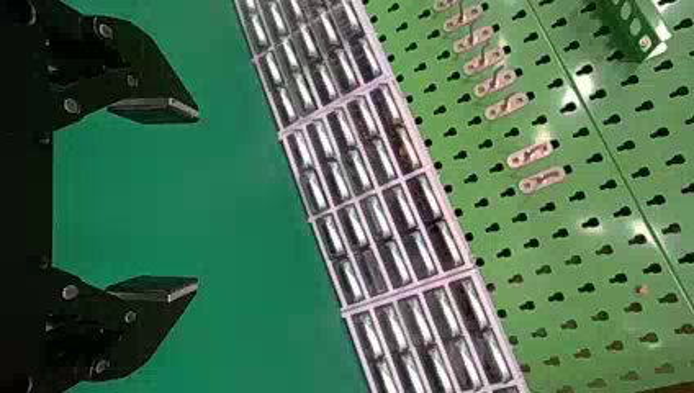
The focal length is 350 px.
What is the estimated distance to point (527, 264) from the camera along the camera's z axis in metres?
0.633

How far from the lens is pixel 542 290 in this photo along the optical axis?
0.623 metres

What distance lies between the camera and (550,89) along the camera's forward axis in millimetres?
632

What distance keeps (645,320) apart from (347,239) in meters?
0.503

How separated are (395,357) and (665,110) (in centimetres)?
59.5

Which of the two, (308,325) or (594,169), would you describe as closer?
(308,325)

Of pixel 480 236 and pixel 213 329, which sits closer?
pixel 213 329

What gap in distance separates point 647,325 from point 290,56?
0.751 m

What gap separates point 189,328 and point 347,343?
296mm

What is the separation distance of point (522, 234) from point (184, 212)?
1.832 feet

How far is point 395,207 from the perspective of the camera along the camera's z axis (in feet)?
1.844

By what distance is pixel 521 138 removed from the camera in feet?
2.117

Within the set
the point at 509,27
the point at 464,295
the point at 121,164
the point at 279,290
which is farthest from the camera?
the point at 509,27

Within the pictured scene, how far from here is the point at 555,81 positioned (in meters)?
0.631

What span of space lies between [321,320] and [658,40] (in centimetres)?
65.3

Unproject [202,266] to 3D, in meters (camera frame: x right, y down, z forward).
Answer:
(-0.160, 0.073, 0.386)

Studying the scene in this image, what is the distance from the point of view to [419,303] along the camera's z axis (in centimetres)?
53.9

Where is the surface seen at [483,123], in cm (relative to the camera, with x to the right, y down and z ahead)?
(25.6, -14.5, 67.0)

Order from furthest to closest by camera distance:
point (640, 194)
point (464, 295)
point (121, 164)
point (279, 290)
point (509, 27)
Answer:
point (509, 27), point (640, 194), point (464, 295), point (279, 290), point (121, 164)

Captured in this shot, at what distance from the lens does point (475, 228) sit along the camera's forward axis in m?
0.666

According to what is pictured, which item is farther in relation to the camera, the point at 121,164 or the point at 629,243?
the point at 629,243

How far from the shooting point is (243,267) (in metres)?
0.438

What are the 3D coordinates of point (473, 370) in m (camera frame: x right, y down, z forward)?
(0.181, 0.248, 0.508)
